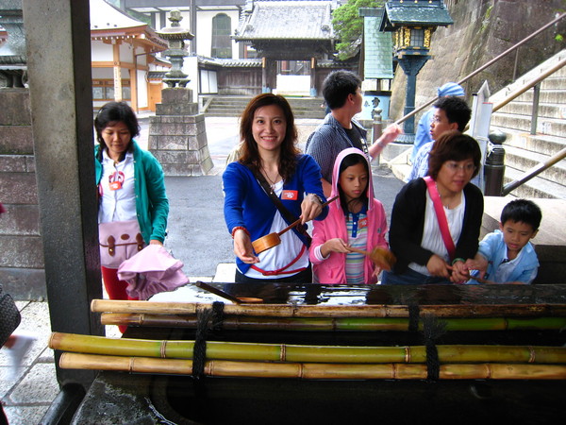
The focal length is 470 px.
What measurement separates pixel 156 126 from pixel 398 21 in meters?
5.71

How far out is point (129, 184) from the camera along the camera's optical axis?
2.95 meters

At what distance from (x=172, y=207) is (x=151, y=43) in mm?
18915

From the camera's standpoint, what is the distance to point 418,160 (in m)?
3.49

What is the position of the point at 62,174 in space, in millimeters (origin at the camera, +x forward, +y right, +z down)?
(1921, -900, -156)

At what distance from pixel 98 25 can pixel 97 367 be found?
22587mm

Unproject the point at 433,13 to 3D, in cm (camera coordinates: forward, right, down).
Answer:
(1045, 335, -442)

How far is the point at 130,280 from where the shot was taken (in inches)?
101

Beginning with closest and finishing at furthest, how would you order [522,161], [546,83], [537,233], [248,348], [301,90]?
[248,348] → [537,233] → [522,161] → [546,83] → [301,90]

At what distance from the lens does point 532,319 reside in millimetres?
1796

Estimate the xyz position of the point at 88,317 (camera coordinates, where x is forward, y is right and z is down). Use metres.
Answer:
(2.02, -0.84, 0.45)

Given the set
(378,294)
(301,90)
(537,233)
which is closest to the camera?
(378,294)

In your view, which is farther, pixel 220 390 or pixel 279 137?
pixel 279 137

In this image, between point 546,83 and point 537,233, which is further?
point 546,83

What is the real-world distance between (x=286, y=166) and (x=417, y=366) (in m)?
1.31

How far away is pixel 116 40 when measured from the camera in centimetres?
2159

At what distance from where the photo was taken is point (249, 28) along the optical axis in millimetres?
27219

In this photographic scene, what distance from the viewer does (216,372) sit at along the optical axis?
4.91 feet

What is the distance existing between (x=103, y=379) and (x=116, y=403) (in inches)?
5.6

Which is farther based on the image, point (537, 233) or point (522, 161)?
point (522, 161)

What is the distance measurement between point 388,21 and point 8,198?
9.85 meters

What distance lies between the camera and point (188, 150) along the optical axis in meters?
10.0

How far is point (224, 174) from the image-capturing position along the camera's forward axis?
2484mm
